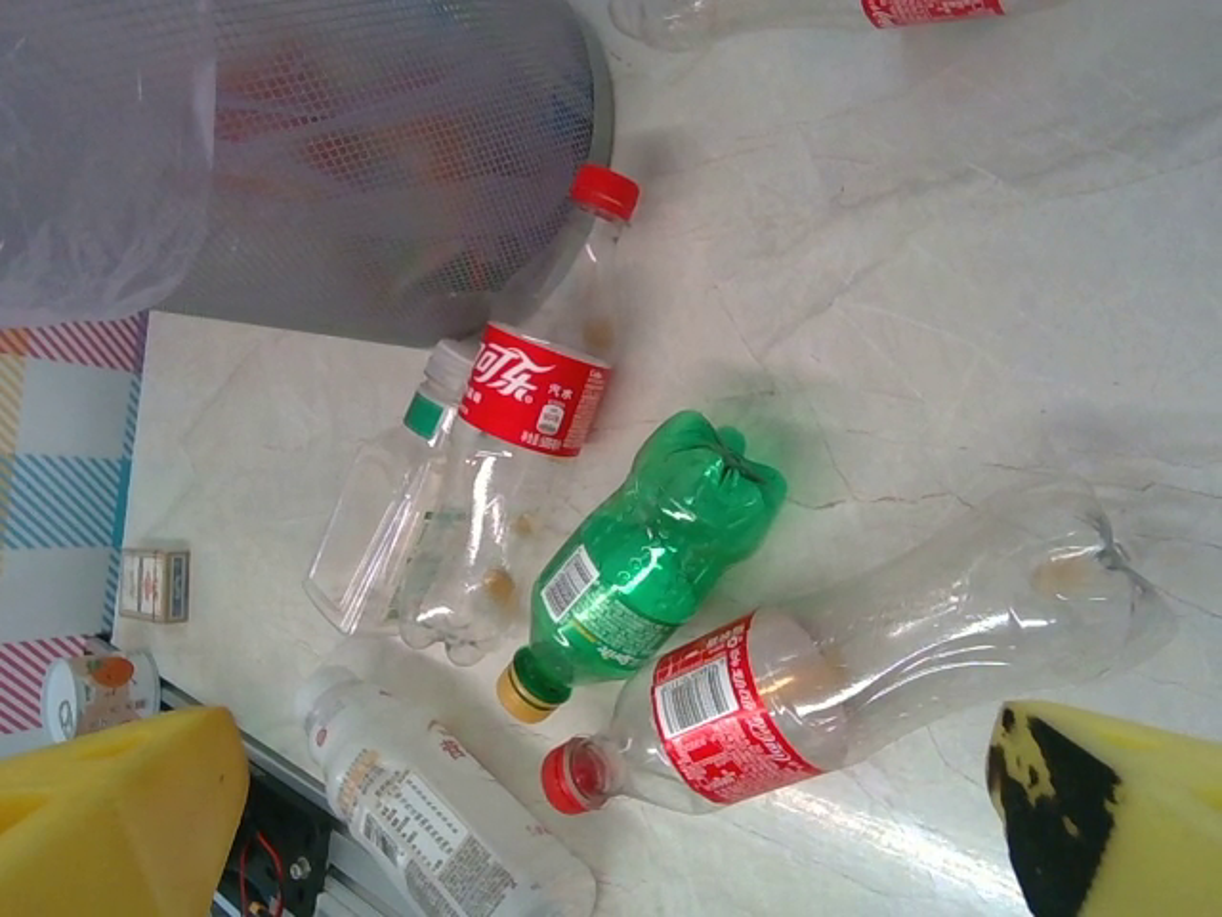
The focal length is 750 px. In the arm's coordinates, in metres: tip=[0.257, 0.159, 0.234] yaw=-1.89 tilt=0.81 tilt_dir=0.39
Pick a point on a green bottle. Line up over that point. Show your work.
Green bottle: at (650, 554)
Spot straight below the gripper: (936, 621)
Gap right in the picture ≈ -0.097 m
Gap up in the picture ≈ 0.024 m
Picture right, in the arm's axes = (cos(yaw), sin(yaw)) = (cos(-1.89), sin(-1.89)) = (-0.314, -0.949)
Picture up, in the arm's axes = (-sin(yaw), cos(yaw)) = (0.949, -0.314)
Move = gap right × picture right + gap up × picture up = -0.097 × (-0.314, -0.949) + 0.024 × (0.949, -0.314) = (0.053, 0.085) m
New position = tip + move = (0.257, 0.159) + (0.053, 0.085) = (0.310, 0.244) m
Length of the move = √(0.053² + 0.085²) = 0.100 m
Lined up before the move (within 0.02 m)? 0.100 ≥ 0.02, so no
